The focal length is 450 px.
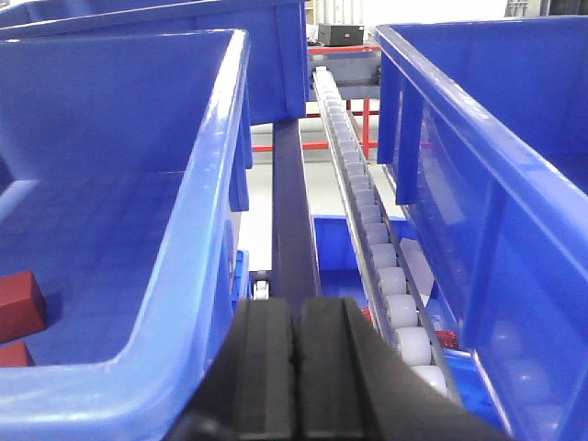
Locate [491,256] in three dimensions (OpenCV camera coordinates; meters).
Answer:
(0.118, 0.031, 0.272)

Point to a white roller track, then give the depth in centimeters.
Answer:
[376, 239], 47.2 centimeters

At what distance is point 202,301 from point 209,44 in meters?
0.43

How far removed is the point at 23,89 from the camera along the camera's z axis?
0.52m

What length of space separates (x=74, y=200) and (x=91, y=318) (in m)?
0.21

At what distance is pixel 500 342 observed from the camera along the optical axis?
0.28 m

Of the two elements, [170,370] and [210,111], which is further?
[210,111]

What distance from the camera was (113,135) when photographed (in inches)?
21.61

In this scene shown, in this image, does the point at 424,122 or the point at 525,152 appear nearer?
the point at 525,152

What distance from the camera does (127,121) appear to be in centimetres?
54.1

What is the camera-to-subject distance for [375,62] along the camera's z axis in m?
1.01

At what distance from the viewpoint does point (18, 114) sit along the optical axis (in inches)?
20.94

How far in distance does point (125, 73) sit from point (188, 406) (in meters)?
0.51

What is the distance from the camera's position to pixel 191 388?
116mm

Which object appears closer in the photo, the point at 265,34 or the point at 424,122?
the point at 424,122

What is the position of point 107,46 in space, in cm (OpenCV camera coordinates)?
(-20.3, -17.4, 50.0)

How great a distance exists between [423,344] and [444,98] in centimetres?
18.6

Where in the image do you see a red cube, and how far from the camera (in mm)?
(19, 304), 336 mm

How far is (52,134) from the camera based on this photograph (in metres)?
0.55

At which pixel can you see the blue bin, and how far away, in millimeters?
(207, 185), 185 millimeters
